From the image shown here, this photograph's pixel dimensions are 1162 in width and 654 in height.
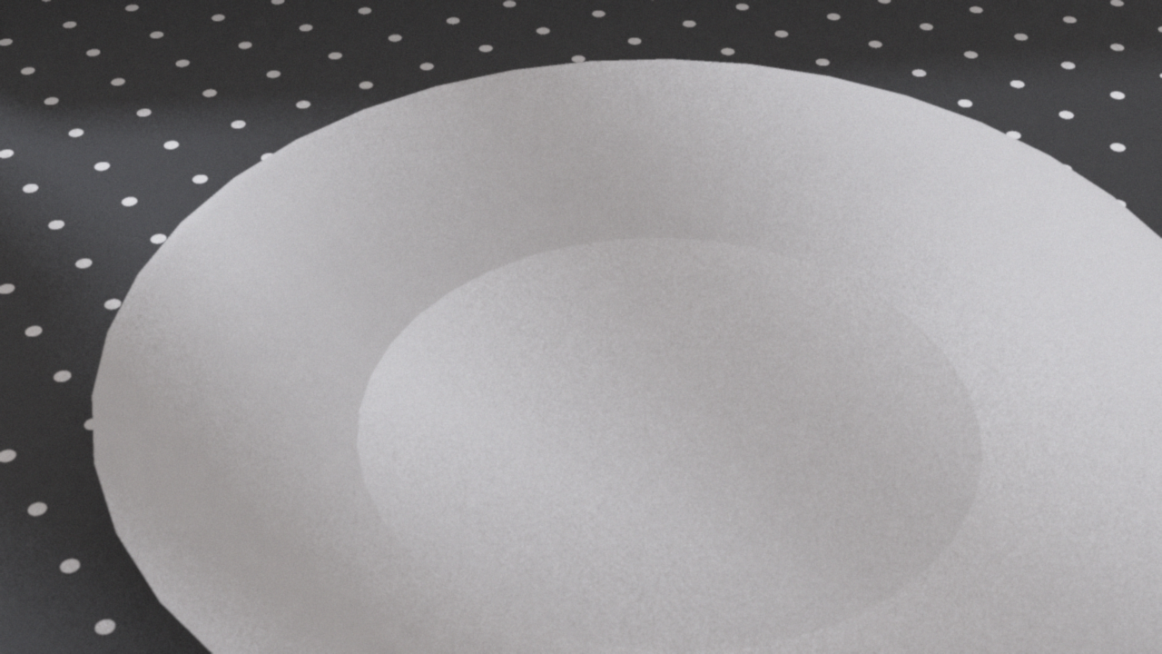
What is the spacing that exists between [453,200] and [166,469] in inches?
3.15

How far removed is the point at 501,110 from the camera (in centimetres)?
32.1

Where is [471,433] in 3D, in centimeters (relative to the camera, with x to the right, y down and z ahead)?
(-1.6, 1.6, 27.2)

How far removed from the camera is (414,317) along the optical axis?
11.57 inches

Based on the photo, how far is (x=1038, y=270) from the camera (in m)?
0.29

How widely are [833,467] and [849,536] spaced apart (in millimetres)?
14

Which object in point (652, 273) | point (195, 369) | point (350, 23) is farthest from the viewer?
point (350, 23)

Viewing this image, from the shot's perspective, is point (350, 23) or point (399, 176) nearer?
point (399, 176)

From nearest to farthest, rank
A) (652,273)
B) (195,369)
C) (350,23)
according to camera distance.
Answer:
1. (195,369)
2. (652,273)
3. (350,23)

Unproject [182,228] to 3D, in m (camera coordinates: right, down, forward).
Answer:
(-0.063, -0.015, 0.289)

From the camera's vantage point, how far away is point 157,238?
1.043 ft

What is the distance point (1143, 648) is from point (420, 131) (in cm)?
15.2

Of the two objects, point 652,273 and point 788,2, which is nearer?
point 652,273

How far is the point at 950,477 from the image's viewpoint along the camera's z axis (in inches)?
10.42

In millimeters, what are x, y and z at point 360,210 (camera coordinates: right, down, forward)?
(-36, -19, 303)

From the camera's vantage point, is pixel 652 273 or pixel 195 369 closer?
pixel 195 369

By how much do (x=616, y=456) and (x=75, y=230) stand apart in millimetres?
112

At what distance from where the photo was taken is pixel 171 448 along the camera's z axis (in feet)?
0.83

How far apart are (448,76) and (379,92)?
0.047 feet

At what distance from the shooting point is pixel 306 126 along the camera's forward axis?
346mm

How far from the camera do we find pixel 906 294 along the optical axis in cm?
29.7

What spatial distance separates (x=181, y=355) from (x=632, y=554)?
0.238 ft

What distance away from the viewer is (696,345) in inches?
11.36
